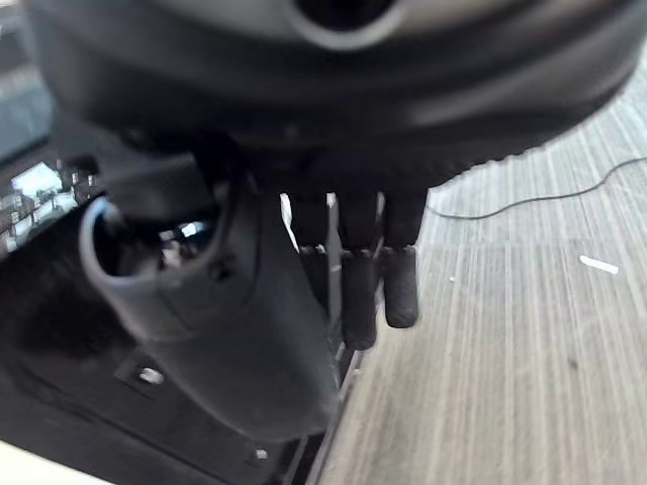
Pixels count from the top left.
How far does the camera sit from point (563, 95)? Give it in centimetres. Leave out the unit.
5.0
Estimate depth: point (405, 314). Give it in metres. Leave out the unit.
0.125
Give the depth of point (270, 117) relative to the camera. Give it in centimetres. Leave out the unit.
5.1
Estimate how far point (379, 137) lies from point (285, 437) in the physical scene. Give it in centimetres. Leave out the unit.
11.0
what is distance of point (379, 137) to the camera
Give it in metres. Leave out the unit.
0.056
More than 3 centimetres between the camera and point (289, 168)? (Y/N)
Y
